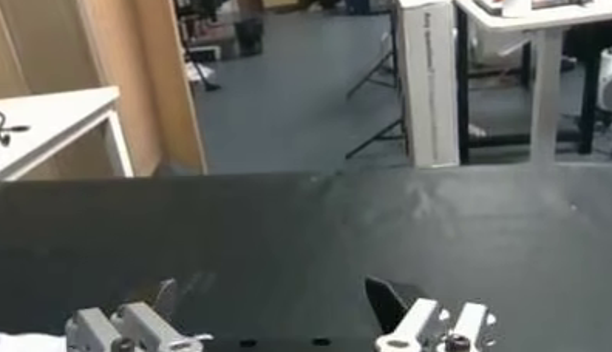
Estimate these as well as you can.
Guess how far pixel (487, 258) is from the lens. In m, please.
0.482 m
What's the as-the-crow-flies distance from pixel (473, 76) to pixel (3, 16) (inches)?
108.6 in
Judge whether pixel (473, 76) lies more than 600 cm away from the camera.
no
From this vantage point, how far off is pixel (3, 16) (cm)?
211.3 cm
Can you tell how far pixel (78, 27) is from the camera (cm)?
196.9 cm
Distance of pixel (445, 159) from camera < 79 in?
yes
